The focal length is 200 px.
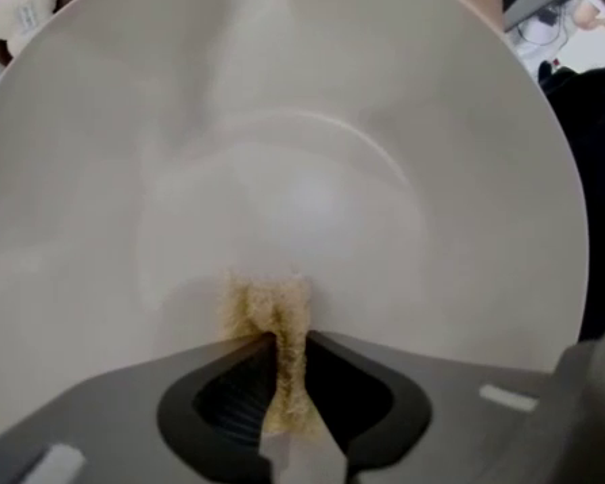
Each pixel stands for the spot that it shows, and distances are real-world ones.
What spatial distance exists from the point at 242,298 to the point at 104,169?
0.114 m

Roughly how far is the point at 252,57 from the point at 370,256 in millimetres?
148

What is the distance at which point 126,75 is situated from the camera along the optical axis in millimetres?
71

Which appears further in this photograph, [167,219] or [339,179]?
[339,179]

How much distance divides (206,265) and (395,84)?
171 millimetres

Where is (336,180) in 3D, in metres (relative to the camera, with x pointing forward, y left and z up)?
(0.129, -0.022, 0.040)

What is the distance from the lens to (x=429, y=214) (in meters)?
0.131

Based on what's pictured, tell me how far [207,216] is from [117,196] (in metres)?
0.059

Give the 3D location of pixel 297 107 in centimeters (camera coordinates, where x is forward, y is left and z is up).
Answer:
(12.2, 0.2, 9.0)

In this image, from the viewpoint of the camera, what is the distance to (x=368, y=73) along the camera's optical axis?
11.1 centimetres

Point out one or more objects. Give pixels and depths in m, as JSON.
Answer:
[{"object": "pan bowl", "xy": [267, 161], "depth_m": 0.122}]

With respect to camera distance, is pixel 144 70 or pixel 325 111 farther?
pixel 325 111

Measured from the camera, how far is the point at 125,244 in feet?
0.312

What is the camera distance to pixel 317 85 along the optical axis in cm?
11.7

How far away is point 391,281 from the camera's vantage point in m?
0.128

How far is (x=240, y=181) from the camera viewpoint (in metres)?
0.119

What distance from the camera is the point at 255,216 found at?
0.118m
